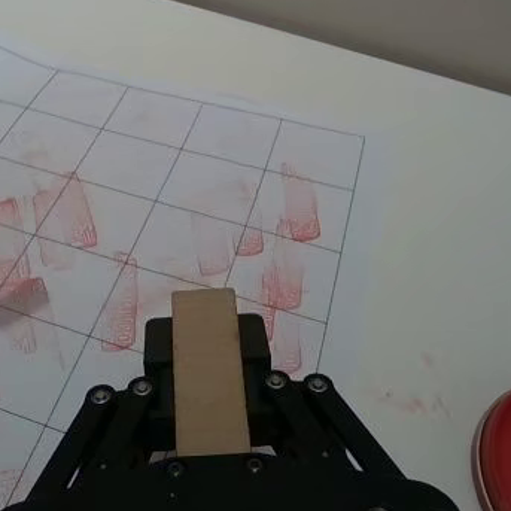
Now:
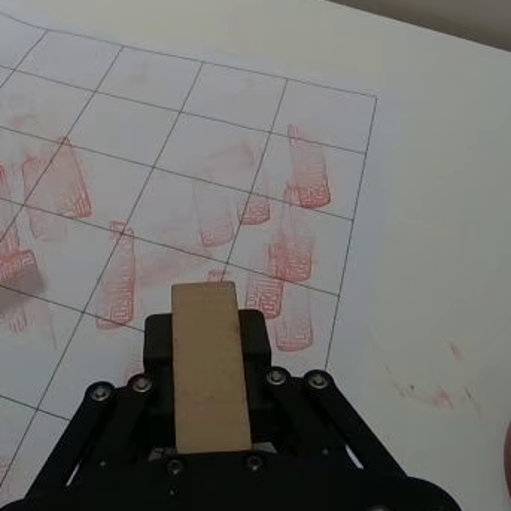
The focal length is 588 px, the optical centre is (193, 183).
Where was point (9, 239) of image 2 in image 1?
[21, 266]
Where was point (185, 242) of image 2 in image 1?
[184, 271]
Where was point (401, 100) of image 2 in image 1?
[387, 140]
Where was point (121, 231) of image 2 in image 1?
[125, 261]
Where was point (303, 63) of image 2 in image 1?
[295, 104]
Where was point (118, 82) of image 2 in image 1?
[123, 121]
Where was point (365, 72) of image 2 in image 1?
[354, 113]
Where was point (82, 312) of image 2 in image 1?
[88, 335]
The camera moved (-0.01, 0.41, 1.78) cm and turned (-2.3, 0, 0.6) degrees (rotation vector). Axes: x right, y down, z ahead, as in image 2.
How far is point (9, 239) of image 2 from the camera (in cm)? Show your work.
Match in image 1: (21, 266)
Lens distortion: small
Corrected for the turn = (21, 266) rotated by (2.3, 0, -0.6) degrees = (23, 244)
Disparity in x = 23 - 9 = 14 px
Pixels from centre = 23 - 193 = -170 px
Depth = (focal length * move right - pixels from centre * move ahead) / disparity = (588 * (-0.01) - (-170) * 1.78) / 14 = (-5.88 - (-302.6)) / 14 = 296.72 / 14 = 21.2 cm
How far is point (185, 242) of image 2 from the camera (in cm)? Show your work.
Match in image 1: (184, 271)
Lens distortion: small
Corrected for the turn = (184, 271) rotated by (2.3, 0, -0.6) degrees = (185, 247)
Disparity in y = 247 - 242 = 5 px, too small to triangulate
Depth by eye: about 20.7 cm
